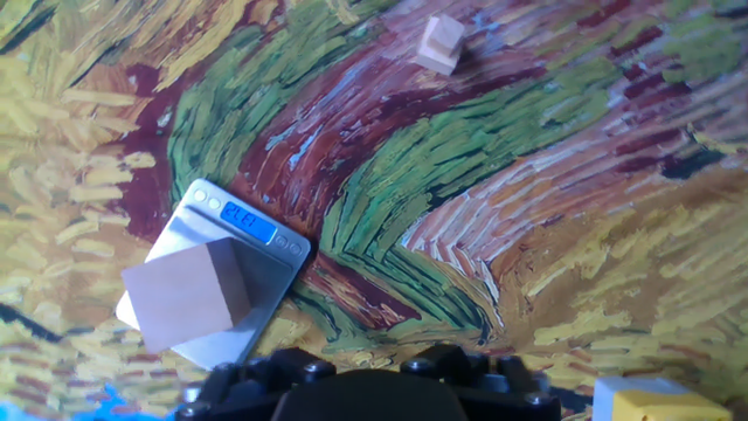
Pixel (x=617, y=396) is 1.6 inches above the table.
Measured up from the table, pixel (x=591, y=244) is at 0.0 inches.
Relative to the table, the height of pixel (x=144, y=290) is 3.0 inches.
